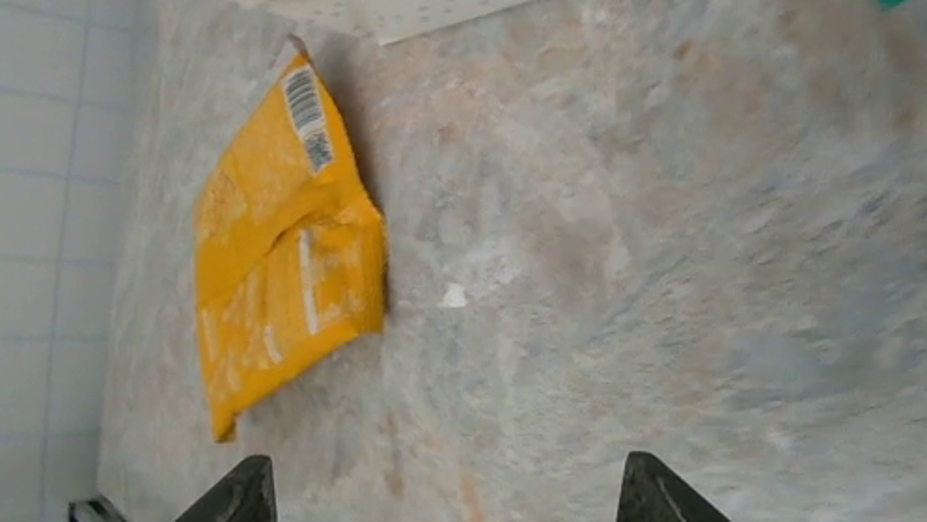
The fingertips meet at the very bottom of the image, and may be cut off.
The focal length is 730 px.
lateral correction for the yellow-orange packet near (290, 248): left
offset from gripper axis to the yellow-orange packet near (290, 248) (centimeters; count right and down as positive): [-6.3, 6.4]
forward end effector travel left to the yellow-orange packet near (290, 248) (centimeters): 19.3
